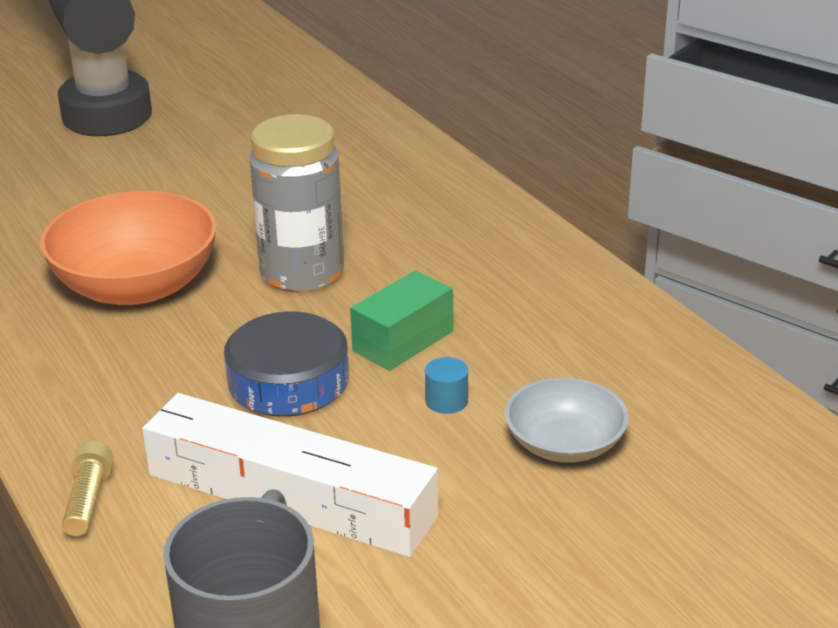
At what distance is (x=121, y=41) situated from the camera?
4.232 feet

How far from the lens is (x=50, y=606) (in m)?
1.98

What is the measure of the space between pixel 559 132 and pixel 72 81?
1950 millimetres

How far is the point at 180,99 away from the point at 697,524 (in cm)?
74.1

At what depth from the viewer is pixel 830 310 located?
2206 mm

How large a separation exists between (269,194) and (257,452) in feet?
0.81

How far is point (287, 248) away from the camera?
3.511 ft

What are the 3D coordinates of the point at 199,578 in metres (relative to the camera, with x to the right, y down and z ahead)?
(-0.119, 0.143, 0.771)

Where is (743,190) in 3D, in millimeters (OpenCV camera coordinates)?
(473, -180, 2078)

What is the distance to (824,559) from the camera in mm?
845

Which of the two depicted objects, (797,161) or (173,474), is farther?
(797,161)

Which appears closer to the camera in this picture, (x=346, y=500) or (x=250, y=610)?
(x=250, y=610)

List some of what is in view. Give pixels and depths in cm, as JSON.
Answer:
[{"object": "bowl", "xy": [129, 245], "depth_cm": 114.2}, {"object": "block", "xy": [401, 319], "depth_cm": 99.6}]

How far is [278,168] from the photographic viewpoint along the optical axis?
103.8cm

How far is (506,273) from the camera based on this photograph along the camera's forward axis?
3.664 ft

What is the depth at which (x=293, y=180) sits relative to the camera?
1.04 metres

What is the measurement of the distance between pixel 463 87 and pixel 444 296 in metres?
2.42

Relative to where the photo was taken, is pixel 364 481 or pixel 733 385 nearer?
pixel 364 481
